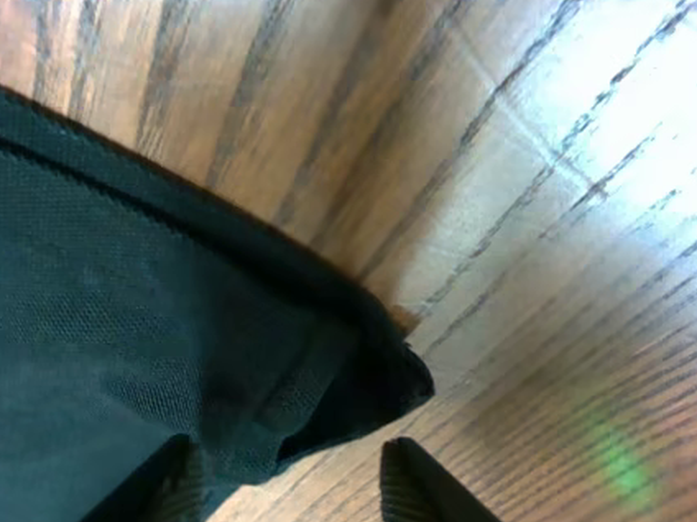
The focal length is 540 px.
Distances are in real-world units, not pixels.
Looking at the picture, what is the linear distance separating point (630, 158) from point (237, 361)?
0.073m

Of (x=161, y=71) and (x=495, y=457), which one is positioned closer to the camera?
(x=161, y=71)

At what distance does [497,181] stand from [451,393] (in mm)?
49

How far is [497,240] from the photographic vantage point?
8.6 centimetres

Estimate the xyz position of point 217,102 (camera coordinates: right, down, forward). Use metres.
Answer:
(-0.018, -0.022, 0.073)

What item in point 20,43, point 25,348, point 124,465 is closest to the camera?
point 20,43

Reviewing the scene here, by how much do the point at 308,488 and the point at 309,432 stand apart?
3.4cm

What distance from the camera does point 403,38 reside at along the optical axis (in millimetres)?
67

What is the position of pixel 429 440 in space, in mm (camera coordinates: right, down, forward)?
(18, 40, 121)

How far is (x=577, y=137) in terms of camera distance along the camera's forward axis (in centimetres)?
7.5

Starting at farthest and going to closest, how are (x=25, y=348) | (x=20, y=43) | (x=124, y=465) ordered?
(x=124, y=465)
(x=25, y=348)
(x=20, y=43)

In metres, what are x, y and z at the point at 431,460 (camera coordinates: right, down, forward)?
(0.012, 0.030, 0.080)

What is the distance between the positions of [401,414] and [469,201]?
49 mm

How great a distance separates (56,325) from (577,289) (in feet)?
0.314

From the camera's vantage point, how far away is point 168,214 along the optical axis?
84 mm

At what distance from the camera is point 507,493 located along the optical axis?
0.133 meters

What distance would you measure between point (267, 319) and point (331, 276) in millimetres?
15

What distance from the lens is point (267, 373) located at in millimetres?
102

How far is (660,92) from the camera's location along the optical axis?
0.071 m

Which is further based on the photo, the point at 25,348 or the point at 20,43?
the point at 25,348

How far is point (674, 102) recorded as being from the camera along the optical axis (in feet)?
0.237

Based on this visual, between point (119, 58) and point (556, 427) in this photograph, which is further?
point (556, 427)

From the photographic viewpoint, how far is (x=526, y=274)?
9.0 cm
